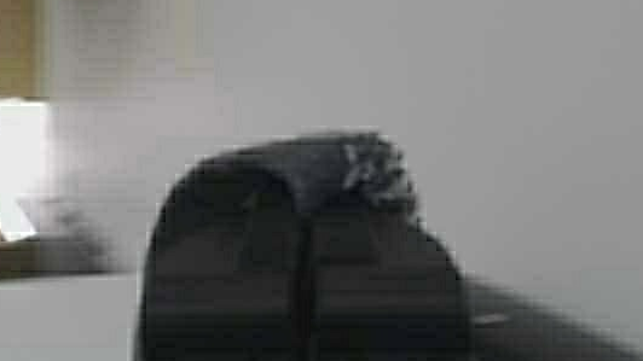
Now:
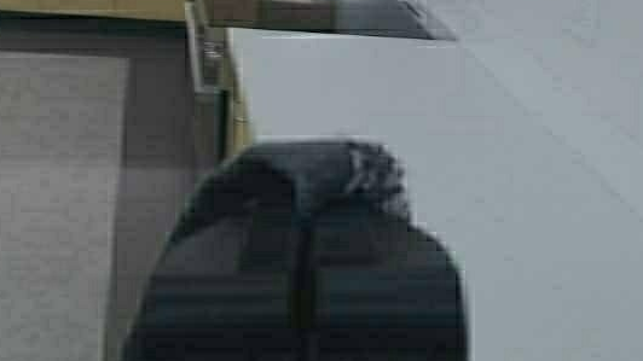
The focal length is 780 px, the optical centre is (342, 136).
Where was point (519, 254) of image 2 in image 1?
out of view
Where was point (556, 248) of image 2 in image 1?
out of view
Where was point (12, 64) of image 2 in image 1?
out of view
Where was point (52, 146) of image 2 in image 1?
out of view
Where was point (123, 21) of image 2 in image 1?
out of view
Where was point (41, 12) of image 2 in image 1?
out of view
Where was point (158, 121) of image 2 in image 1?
out of view
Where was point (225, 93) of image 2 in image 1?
out of view
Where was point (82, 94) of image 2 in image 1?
out of view
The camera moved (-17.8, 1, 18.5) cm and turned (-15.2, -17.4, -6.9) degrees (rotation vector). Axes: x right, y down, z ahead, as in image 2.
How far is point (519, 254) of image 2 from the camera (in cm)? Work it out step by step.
Match in image 1: out of view, so can't triangulate
Estimated depth ≈ 103.3 cm
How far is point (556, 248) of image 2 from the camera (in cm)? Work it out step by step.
Match in image 1: out of view, so can't triangulate
Estimated depth ≈ 105.7 cm
